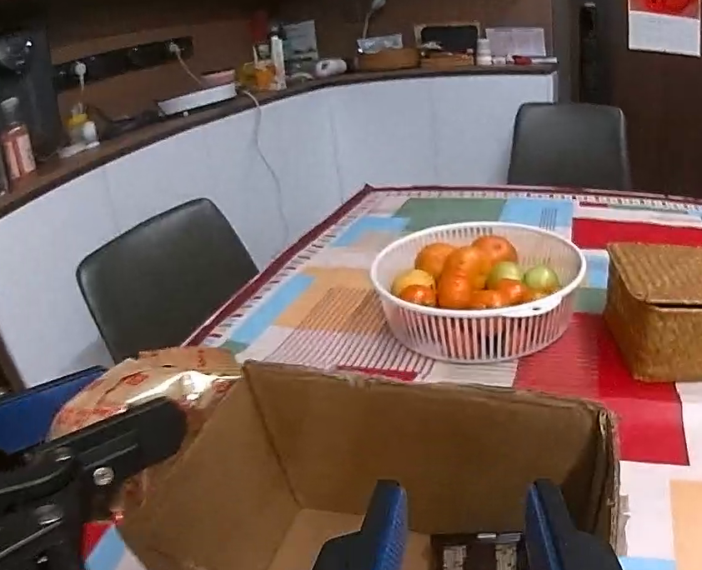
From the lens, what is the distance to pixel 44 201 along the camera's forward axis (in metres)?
0.95

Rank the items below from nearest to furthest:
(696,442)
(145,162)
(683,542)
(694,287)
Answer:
1. (683,542)
2. (696,442)
3. (694,287)
4. (145,162)

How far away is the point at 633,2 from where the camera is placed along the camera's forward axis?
174.6 cm

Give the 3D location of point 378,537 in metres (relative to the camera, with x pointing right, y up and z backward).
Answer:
(0.004, -0.049, -0.092)

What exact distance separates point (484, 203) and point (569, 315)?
52.0 centimetres

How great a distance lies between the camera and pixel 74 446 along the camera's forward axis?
11.2 centimetres

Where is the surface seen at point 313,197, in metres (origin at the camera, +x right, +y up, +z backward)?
(-0.148, 0.332, -1.954)

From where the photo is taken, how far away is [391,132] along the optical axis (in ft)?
6.50

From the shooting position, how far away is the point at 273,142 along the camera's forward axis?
169.7cm

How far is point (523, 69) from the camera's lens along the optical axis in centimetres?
168.7

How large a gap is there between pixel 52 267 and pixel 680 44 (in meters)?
2.38

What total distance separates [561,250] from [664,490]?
1.169 feet

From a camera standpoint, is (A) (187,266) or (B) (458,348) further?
(A) (187,266)

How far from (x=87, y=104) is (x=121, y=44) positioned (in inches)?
10.19

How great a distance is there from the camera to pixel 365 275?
782mm

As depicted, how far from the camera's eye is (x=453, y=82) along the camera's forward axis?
180.3cm

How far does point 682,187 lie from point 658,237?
64.00 inches

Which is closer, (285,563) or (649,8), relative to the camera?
(285,563)

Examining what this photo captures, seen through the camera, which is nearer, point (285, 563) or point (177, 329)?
point (285, 563)

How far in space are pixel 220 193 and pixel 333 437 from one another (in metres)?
1.26

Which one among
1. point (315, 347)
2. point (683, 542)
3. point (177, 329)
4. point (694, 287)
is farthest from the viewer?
point (177, 329)

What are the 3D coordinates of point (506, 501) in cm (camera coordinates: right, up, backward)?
(9.4, -13.5, -29.0)

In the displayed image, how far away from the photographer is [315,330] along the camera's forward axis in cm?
65.7
